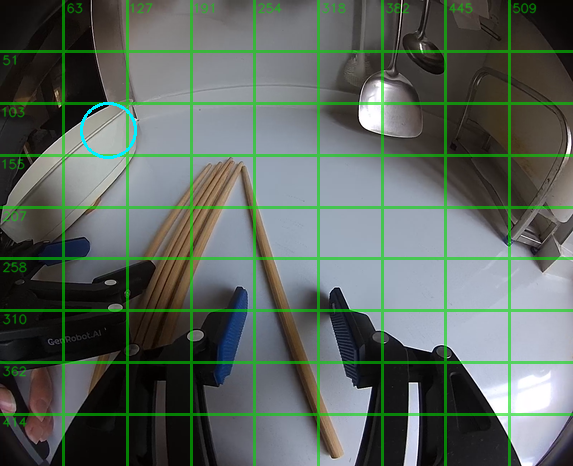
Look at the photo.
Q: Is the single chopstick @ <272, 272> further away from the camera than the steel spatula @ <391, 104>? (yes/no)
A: No
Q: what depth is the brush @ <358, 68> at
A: About 0.239 metres from the camera.
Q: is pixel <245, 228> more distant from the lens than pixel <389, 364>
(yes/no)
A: Yes
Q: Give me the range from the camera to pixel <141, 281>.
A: The camera is 0.115 metres from pixel <141, 281>.
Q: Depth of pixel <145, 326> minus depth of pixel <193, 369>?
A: Around 0.049 metres, I think.
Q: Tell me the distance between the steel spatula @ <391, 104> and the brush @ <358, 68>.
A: Roughly 0.089 metres in a straight line.
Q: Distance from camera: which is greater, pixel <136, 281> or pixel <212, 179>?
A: Pixel <212, 179> lies farther out.
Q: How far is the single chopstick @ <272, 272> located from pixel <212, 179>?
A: About 0.116 metres, straight-line.
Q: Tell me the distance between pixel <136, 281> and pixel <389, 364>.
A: My estimate is 0.136 metres.
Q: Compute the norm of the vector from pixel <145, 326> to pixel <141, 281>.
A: I'd say 0.028 metres.
